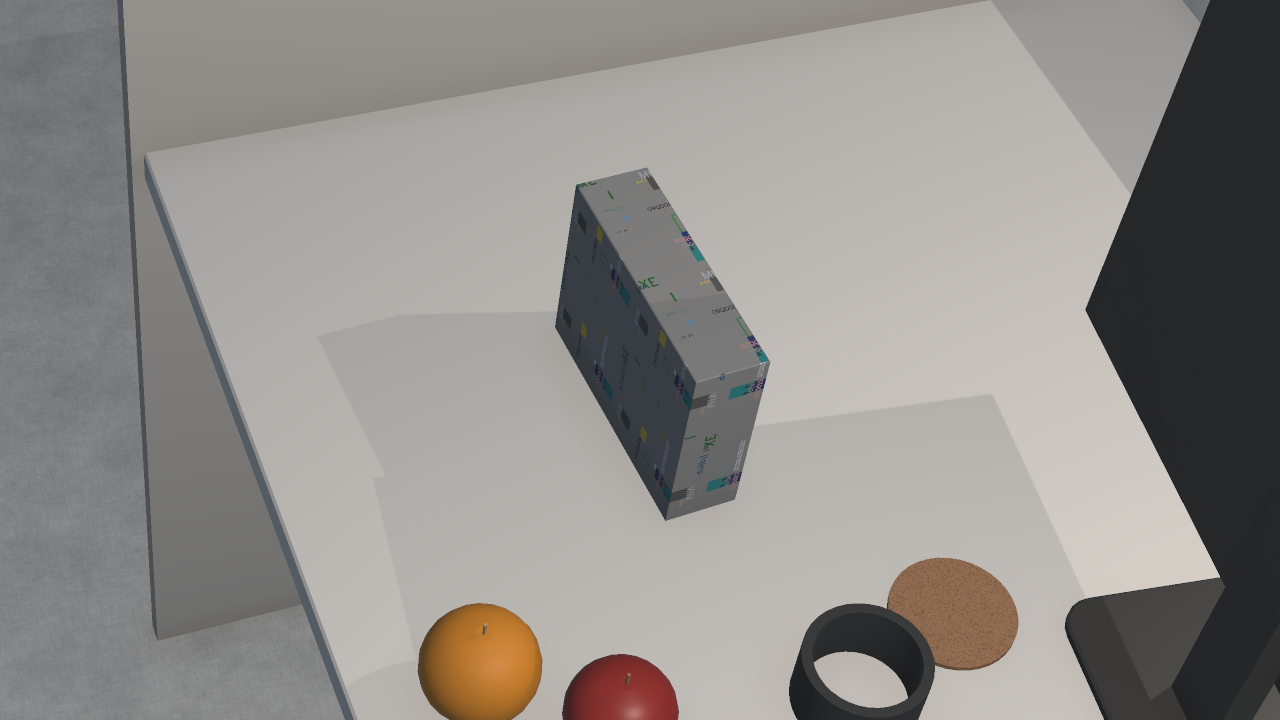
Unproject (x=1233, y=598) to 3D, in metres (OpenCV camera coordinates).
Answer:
(0.389, 0.156, 1.522)

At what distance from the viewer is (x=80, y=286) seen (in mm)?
2655

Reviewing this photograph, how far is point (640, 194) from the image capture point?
1.665 metres

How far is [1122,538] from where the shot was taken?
1.715 m

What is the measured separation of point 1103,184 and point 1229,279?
44.4 cm

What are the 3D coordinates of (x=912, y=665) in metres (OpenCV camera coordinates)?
(0.186, 0.209, 1.584)

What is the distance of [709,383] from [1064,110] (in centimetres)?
60.7

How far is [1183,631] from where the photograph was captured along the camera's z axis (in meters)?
1.653

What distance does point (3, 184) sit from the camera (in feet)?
9.002

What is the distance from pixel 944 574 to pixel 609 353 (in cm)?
28.9

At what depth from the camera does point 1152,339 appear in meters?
1.644

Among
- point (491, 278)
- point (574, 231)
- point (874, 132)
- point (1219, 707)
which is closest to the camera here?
point (1219, 707)

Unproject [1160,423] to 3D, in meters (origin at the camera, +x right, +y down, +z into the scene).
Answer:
(0.370, 0.045, 1.647)

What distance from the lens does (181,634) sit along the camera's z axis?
2.367 m

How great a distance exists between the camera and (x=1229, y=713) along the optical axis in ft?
5.086

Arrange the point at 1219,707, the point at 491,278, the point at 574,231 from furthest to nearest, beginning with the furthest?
the point at 491,278 > the point at 574,231 > the point at 1219,707

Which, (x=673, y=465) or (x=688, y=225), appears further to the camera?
(x=688, y=225)

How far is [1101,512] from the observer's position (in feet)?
5.672

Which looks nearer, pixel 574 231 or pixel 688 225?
pixel 574 231

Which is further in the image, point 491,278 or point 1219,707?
point 491,278

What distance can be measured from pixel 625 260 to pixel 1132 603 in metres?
0.440

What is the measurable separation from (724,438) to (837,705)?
0.686ft

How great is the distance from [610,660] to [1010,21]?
844 mm
